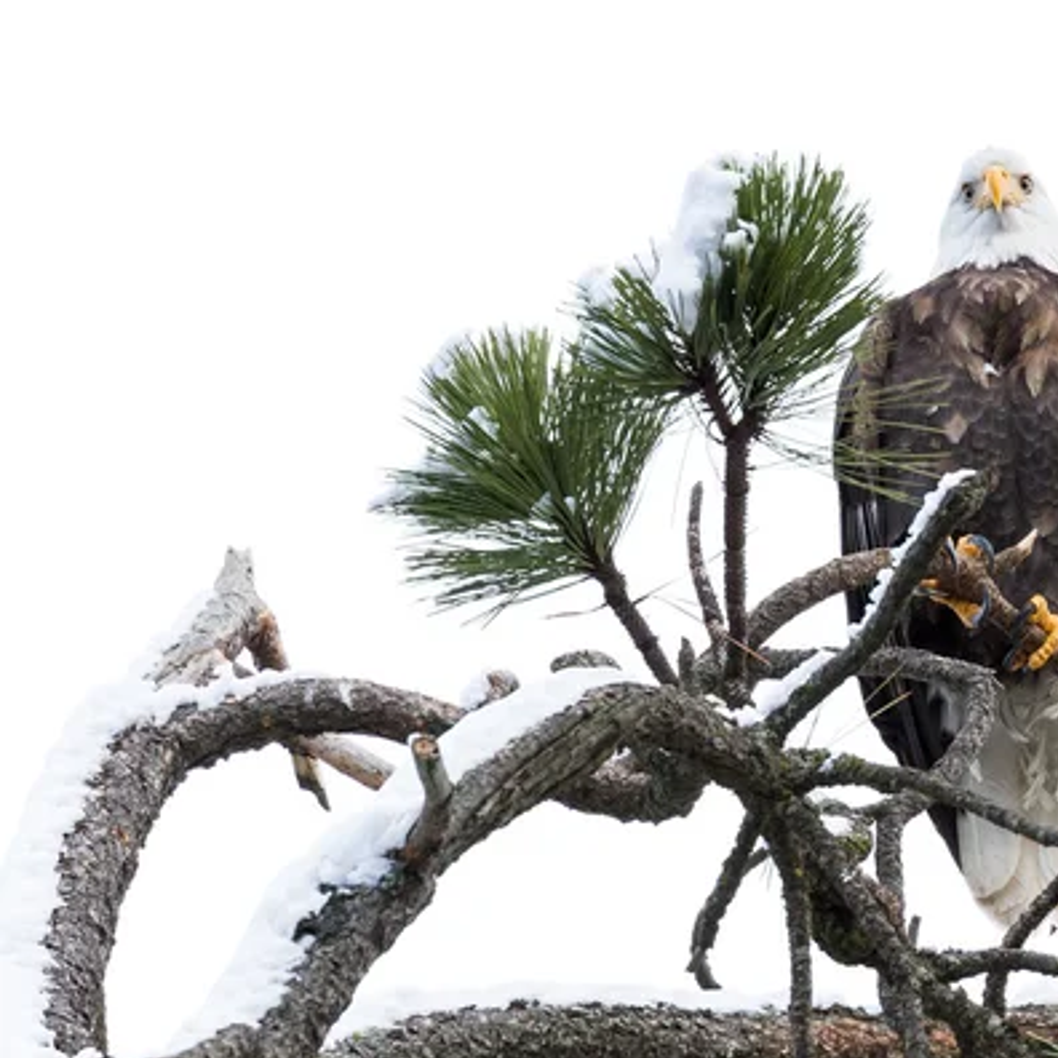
Operator: Is the tree branch located at [883, 610] more distant from the camera than 1m?
Robot: yep
Operator: The twig located at [736, 546] — depth?
Robot: Its depth is about 3.22m.
Operator: Please report the distance between the lens and point [124, 741].
Robot: That's 3.06m.
Operator: Of point [567, 538] and point [407, 888], which has the smaller depth?
Robot: Pretty sure it's point [407, 888].
Operator: What's the distance to point [655, 776] from the camera position?
Robot: Around 3.28m.
Operator: What is the direct line distance between point [655, 776] and the twig located at [736, 546]?
Robot: Estimated: 0.27m.
